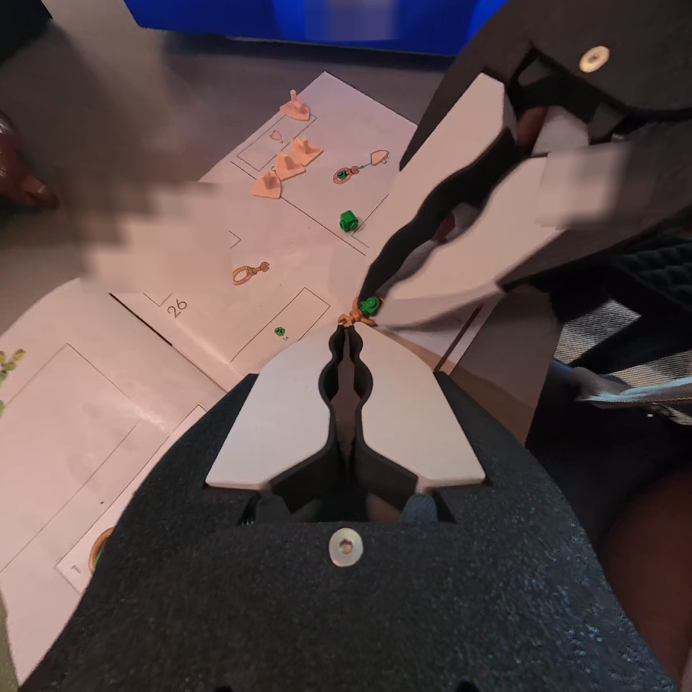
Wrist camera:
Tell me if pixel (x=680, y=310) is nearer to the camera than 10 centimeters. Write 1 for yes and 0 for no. 0
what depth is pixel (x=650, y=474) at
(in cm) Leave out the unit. 18.1
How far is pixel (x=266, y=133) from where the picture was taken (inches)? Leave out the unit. 7.1
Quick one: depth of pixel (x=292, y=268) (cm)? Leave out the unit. 15.8
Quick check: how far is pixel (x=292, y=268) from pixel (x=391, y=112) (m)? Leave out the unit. 0.130
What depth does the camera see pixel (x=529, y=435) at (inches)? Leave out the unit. 9.7
